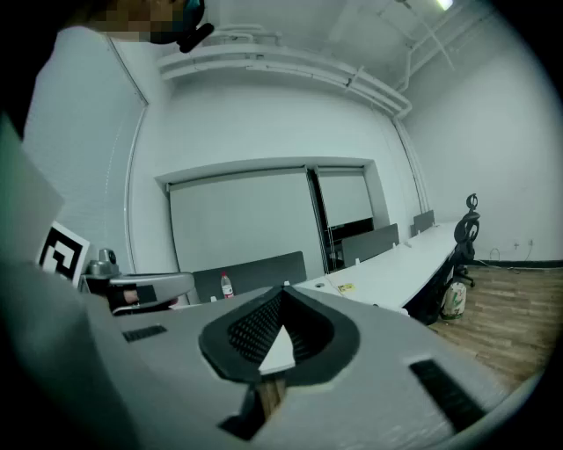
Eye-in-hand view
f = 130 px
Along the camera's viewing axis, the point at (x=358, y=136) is 1311 mm out.
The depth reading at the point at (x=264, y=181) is 1136 mm.
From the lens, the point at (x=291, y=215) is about 1159 mm away.
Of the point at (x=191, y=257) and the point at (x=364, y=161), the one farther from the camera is the point at (x=364, y=161).
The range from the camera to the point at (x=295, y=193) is 1191 mm.
